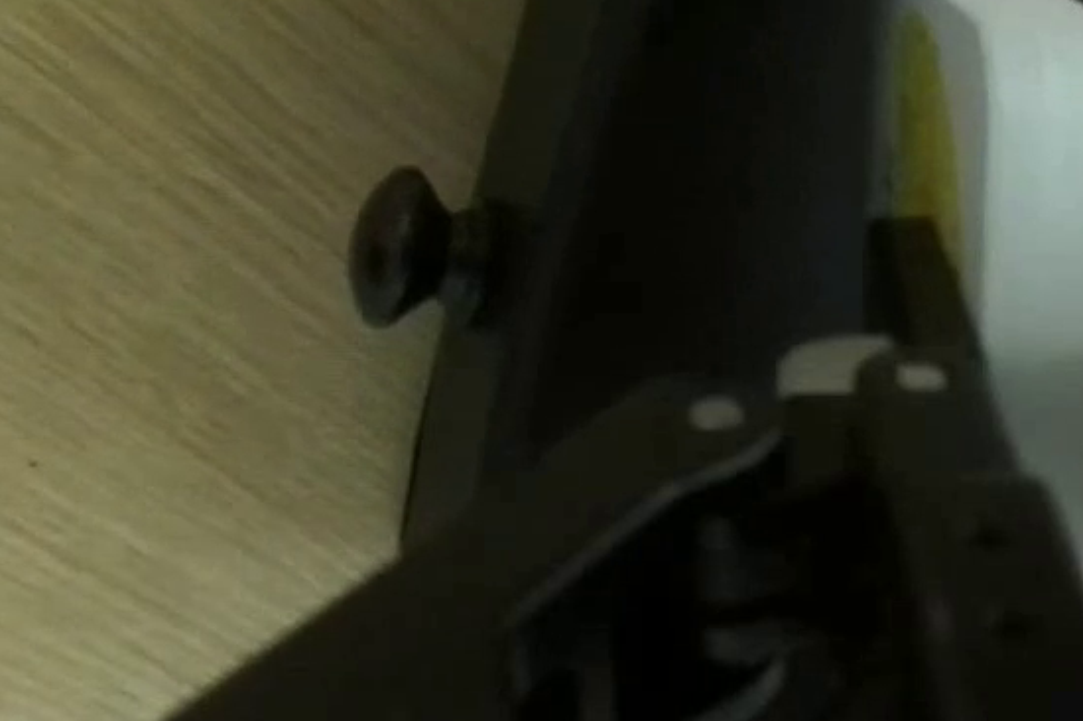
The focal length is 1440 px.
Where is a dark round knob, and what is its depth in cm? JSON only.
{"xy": [444, 255], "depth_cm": 22.0}
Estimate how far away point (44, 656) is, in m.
0.243
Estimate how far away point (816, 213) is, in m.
0.249
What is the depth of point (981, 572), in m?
0.094
